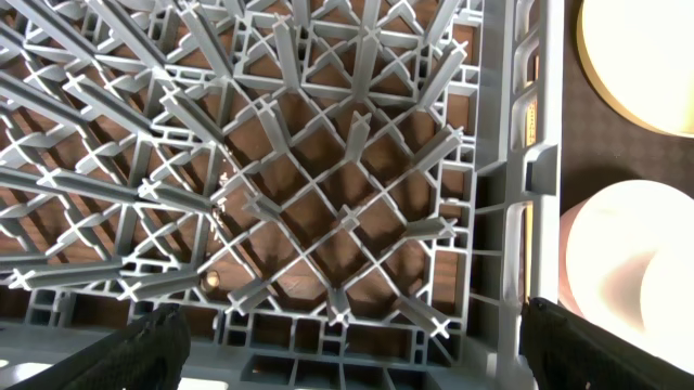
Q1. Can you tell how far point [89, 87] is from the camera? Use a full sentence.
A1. Measured from the camera, point [89, 87] is 7.7 in away.

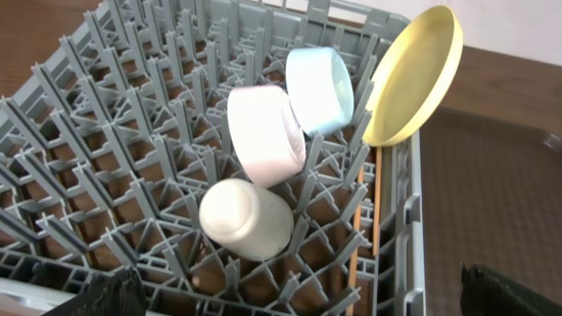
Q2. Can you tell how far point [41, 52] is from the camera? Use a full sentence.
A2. Measured from the camera, point [41, 52] is 20.3 in away.

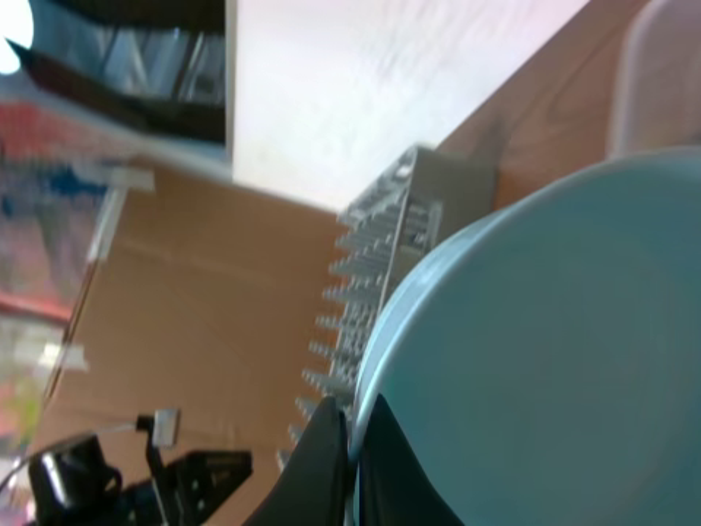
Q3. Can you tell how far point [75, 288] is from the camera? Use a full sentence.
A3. Measured from the camera, point [75, 288] is 41.5 in away.

